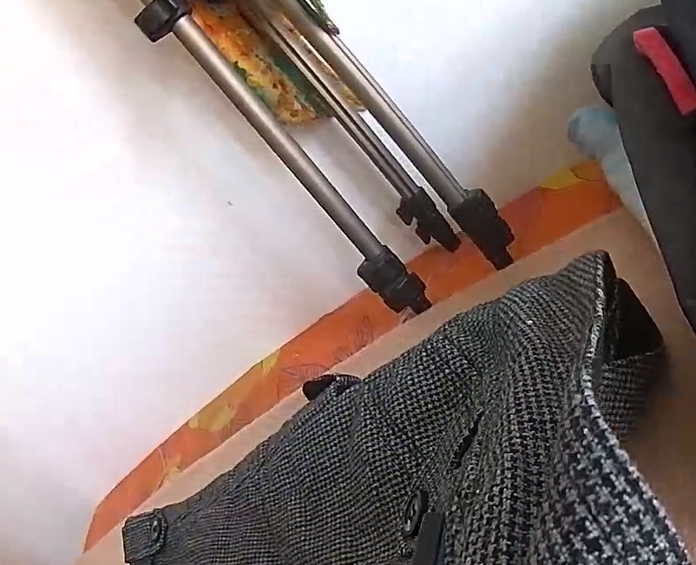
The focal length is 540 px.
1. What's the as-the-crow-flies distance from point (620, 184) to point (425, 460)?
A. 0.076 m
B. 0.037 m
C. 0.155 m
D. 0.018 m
C.
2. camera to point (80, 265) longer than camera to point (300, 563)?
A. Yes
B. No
A.
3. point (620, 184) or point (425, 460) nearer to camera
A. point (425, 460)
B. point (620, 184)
A.
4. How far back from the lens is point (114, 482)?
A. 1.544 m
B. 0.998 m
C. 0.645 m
C.
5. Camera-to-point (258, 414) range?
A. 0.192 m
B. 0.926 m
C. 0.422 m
C.
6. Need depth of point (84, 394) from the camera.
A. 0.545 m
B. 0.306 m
A.
